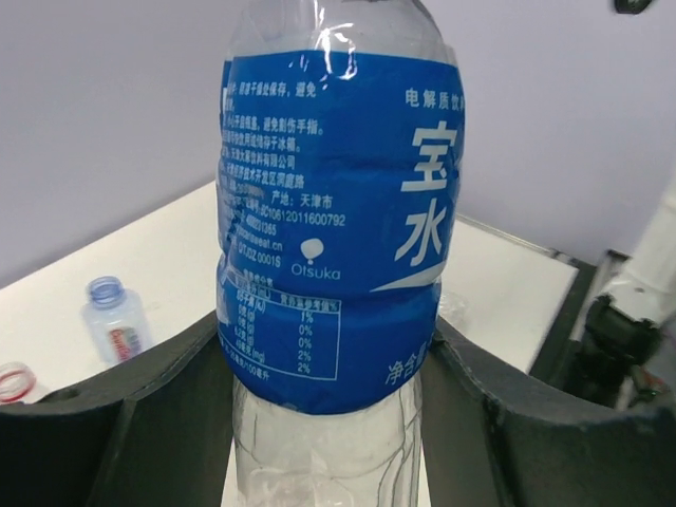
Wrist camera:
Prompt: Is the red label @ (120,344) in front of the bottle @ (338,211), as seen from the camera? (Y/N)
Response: N

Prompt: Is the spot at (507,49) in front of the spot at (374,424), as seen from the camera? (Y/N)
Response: N

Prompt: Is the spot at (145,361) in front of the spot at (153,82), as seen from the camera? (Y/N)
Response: Y

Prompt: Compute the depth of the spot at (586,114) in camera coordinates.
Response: roughly 73.2cm

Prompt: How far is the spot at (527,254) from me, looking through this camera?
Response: roughly 82.8cm

